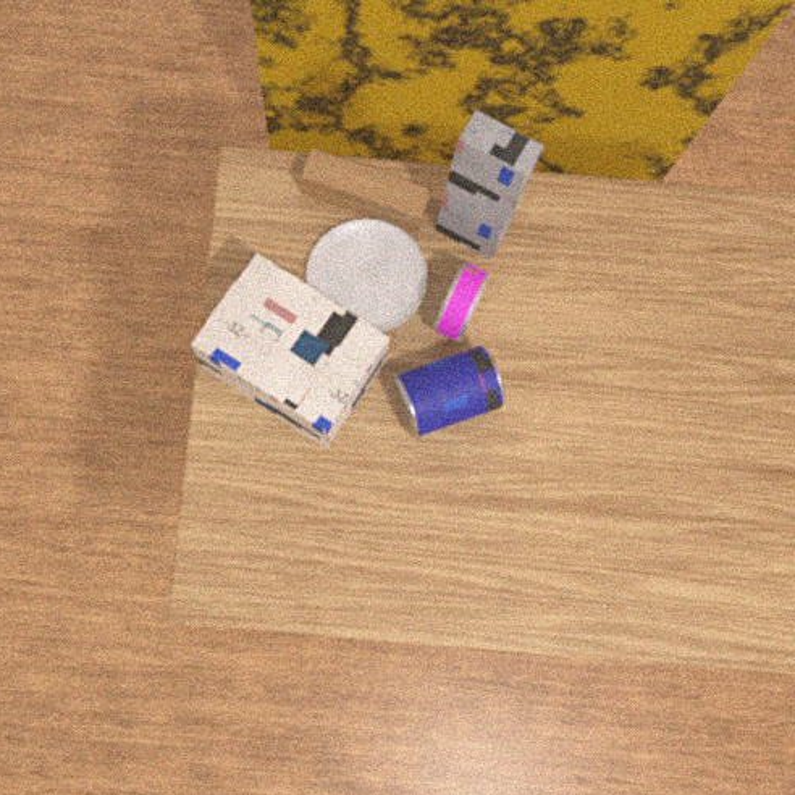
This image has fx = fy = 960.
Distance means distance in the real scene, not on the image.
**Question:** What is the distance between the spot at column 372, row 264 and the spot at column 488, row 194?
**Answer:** 19 cm

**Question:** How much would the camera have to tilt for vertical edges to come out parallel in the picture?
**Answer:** 76 deg

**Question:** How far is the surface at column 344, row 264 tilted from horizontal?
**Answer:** 0 deg

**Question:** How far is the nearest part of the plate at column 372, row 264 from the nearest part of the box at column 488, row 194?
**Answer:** 3 cm

